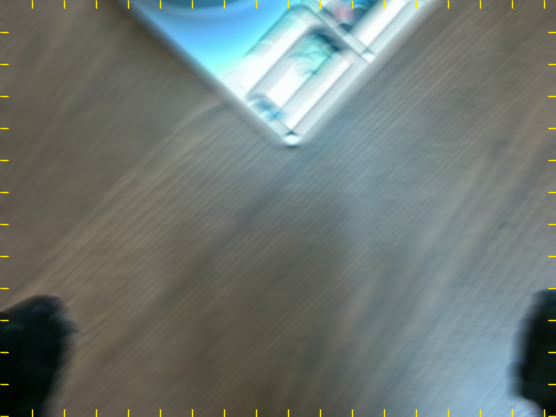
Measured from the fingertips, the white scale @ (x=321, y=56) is 24 cm away.
